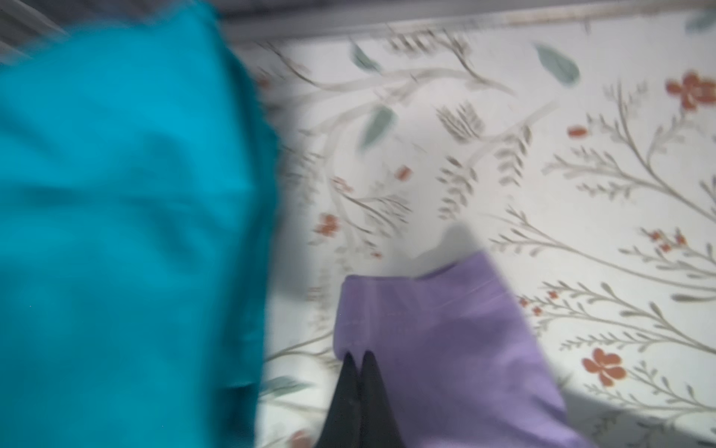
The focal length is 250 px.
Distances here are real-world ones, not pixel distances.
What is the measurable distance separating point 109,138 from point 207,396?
0.125m

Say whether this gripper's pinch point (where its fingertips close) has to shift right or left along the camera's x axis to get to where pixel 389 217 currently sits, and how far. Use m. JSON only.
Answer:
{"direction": "right", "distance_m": 0.019}

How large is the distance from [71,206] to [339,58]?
0.166 meters

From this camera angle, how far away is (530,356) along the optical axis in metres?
0.116

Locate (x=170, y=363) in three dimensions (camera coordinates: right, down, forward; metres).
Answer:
(-0.076, 0.052, 0.101)

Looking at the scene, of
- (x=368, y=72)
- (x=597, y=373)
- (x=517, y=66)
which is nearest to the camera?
(x=597, y=373)

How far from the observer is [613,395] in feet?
0.355

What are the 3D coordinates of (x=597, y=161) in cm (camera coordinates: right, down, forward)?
(11.8, -2.9, 12.3)

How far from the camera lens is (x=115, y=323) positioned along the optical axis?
10.5 cm

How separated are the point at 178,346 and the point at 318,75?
0.164 m

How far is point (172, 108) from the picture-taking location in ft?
0.387

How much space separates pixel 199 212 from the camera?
0.385 feet

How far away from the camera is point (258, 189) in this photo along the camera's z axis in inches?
4.96

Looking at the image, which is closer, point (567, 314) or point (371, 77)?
point (567, 314)

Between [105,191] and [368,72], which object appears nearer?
[105,191]

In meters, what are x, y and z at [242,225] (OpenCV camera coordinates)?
(-0.055, 0.001, 0.119)

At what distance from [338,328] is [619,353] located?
129 mm

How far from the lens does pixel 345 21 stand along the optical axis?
174 mm

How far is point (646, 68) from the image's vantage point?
124 mm

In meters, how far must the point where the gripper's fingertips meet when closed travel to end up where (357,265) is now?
0.058

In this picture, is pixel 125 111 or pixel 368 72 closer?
pixel 125 111

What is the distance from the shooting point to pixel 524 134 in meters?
0.133

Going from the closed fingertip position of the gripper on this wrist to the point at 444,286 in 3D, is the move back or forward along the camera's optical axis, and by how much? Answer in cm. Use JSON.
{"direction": "forward", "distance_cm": 3.5}

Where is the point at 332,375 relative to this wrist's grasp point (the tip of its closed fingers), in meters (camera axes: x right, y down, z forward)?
(-0.014, 0.028, 0.045)

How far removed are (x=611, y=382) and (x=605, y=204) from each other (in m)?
0.074

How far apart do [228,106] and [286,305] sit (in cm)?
10.5

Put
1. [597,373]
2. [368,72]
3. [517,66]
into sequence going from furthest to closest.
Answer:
[368,72], [517,66], [597,373]
